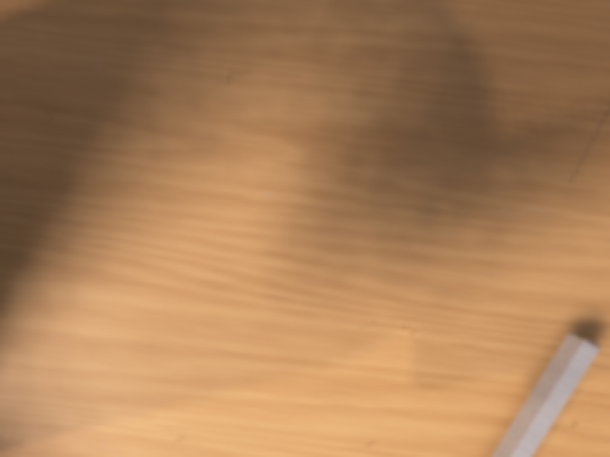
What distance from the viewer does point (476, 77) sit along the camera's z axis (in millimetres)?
172

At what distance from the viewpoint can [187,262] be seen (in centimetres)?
16.8

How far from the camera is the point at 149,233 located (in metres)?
0.166

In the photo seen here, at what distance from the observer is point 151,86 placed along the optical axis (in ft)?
0.534

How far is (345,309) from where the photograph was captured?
174mm

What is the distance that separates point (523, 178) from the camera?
0.176 meters

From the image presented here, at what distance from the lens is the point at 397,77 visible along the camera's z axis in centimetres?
16.9

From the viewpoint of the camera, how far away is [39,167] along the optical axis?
0.529ft

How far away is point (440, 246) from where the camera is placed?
0.574ft
